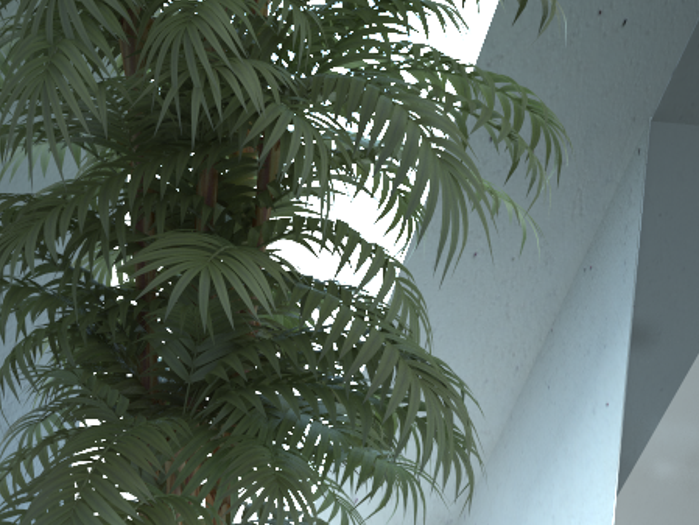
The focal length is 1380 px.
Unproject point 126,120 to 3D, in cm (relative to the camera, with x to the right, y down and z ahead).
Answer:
(-30, -19, 185)

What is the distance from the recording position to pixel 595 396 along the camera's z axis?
3.20 meters

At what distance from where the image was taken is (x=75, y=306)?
170 cm

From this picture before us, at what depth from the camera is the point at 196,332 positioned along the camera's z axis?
1.74m

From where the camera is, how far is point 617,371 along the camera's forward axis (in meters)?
3.12

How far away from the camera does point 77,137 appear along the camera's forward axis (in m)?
1.77

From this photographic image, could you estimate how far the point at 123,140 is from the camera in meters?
1.79

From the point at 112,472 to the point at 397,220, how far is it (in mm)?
789

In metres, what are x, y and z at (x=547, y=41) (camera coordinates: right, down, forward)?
(0.40, -0.45, 2.89)

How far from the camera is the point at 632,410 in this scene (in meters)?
3.05

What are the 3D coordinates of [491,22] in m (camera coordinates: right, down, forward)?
(0.28, -0.48, 2.83)

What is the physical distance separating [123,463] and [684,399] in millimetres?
1648

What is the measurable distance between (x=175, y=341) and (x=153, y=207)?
0.20 meters

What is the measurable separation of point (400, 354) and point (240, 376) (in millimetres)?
218

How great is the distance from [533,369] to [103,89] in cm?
215

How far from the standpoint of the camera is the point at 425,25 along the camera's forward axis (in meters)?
1.86

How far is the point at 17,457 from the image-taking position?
6.47 ft

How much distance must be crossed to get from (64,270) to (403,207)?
0.57 meters

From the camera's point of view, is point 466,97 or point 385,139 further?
point 466,97
